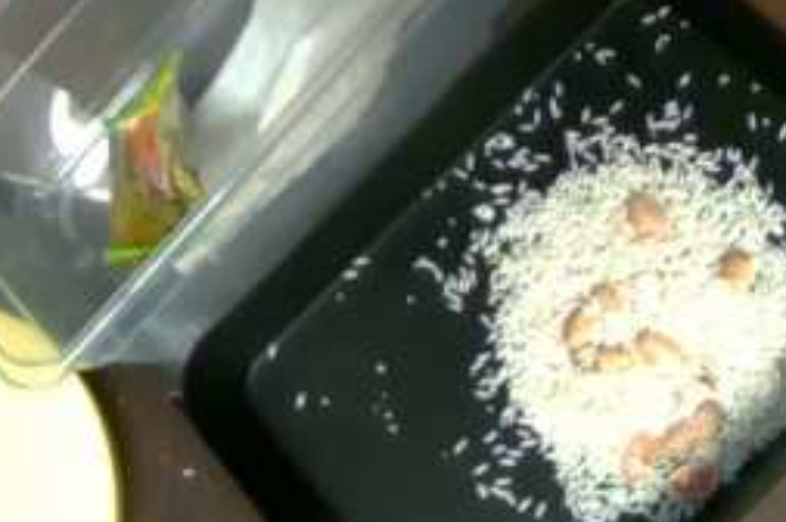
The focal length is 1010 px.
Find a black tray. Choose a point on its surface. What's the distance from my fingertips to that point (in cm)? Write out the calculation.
Where the fingertips would meet: at (445, 495), depth ≈ 9.5 cm
Black tray: at (343, 343), depth ≈ 42.8 cm
Ahead = object depth - fingertip depth = 42.8 - 9.5 = 33.3 cm
Right of the fingertips ≈ -4.4 cm
Down from the fingertips ≈ 5.8 cm
Distance = √(ahead² + right² + down²) = √(33.3² + (-4.4)² + 5.8²) = 34.1 cm
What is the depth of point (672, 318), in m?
0.396
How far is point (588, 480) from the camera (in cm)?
38.9
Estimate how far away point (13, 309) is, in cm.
38.1
